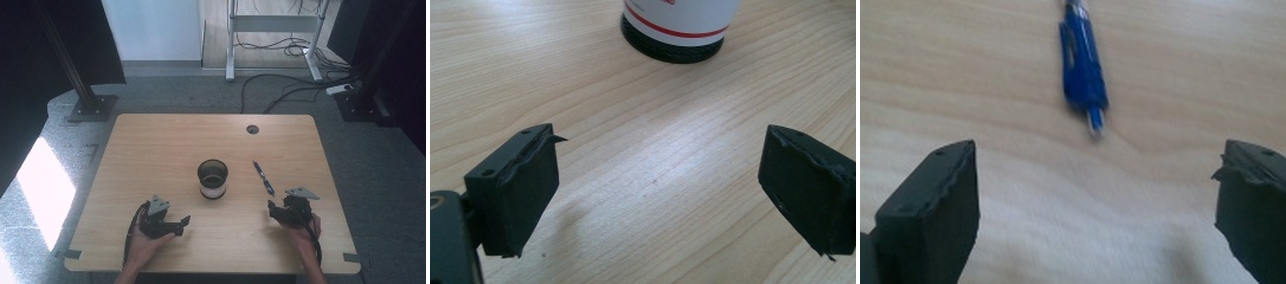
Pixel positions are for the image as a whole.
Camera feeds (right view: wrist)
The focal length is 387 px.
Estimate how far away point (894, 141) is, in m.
0.150
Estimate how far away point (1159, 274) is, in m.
0.120
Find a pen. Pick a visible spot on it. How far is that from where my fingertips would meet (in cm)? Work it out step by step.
Where the fingertips would meet: pixel (1095, 166), depth ~ 11.2 cm
Pen: pixel (1081, 56), depth ~ 15.4 cm
Ahead = object depth - fingertip depth = 15.4 - 11.2 = 4.2 cm
Right of the fingertips ~ -0.3 cm
Down from the fingertips ~ -4.1 cm
Total distance = sqrt(ahead**2 + right**2 + down**2) = sqrt(4.2**2 + (-0.3)**2 + (-4.1)**2) = 5.9 cm
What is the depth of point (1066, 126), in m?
0.149
